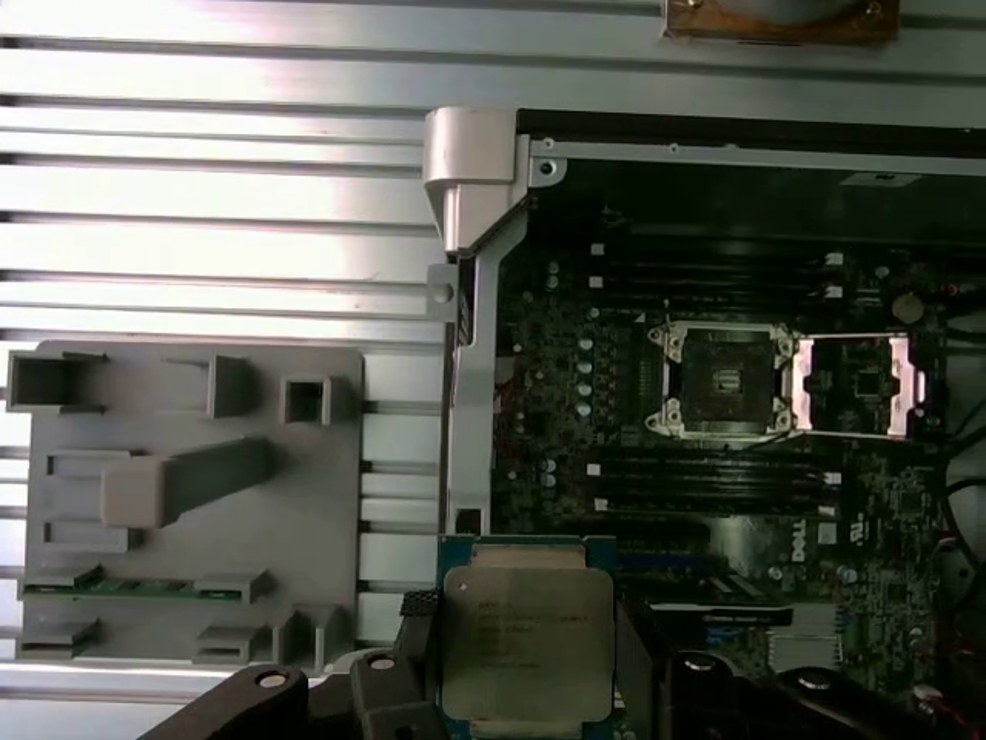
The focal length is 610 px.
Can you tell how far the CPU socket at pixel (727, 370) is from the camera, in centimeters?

Roughly 38.6 centimeters.

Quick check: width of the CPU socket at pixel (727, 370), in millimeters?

Roughly 80 millimeters.

